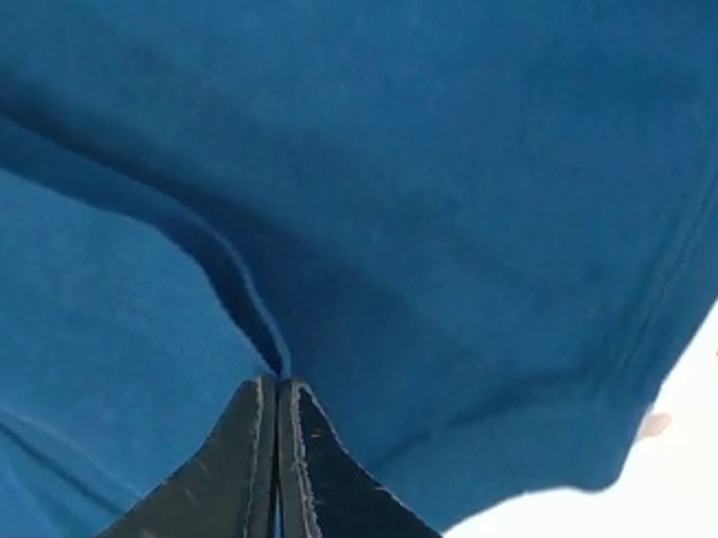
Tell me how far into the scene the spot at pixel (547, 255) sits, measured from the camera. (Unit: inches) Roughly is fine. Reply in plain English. 8in from the camera.
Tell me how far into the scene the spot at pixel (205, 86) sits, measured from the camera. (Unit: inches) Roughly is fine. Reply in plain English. 8in from the camera.
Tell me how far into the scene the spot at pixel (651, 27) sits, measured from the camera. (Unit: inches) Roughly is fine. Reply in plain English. 7in from the camera.
